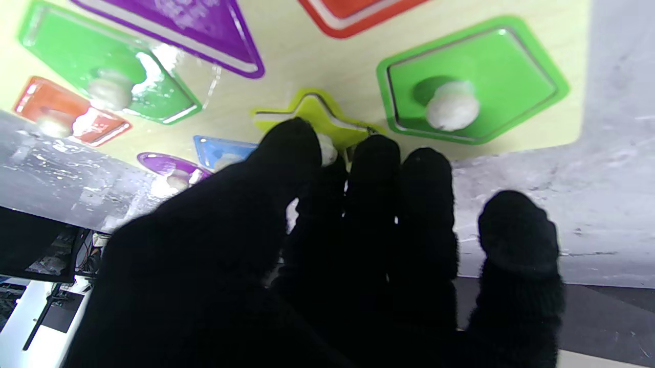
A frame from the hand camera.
[request] Distance from camera: which is greater, pixel column 119, row 52 or pixel column 330, row 26?
[reply] pixel column 119, row 52
[request] Find which of pixel column 210, row 116 and the green pentagon at column 473, row 87 lies farther from the camera.
[reply] pixel column 210, row 116
[request] Is the distance from the camera to pixel column 295, row 16 greater than the distance to pixel column 578, row 193? (yes/no)
[reply] no
[request] Find the distance between pixel column 521, row 95 and the camera.
[reply] 0.079m
[request] distance from camera to pixel column 10, row 106?
[reply] 0.132m
[request] how far between pixel column 330, row 26 and the green pentagon at column 473, row 87
[reply] 0.043m
